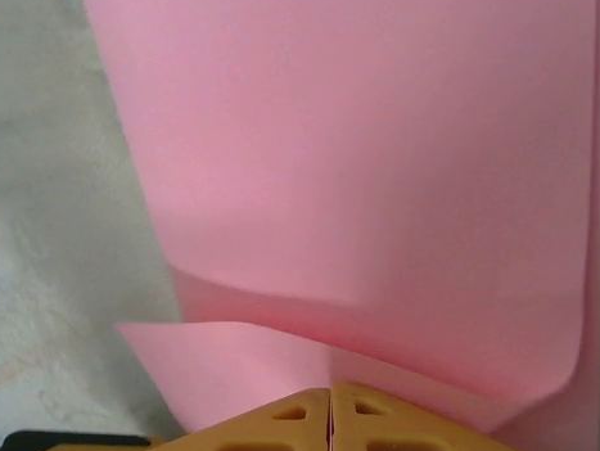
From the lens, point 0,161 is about 20.2 cm away.
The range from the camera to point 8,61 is 16.2 cm.
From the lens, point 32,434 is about 15.2 cm away.
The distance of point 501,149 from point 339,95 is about 2.6 cm.
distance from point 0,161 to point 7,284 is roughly 8.9 cm
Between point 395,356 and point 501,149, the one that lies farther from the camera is point 395,356.
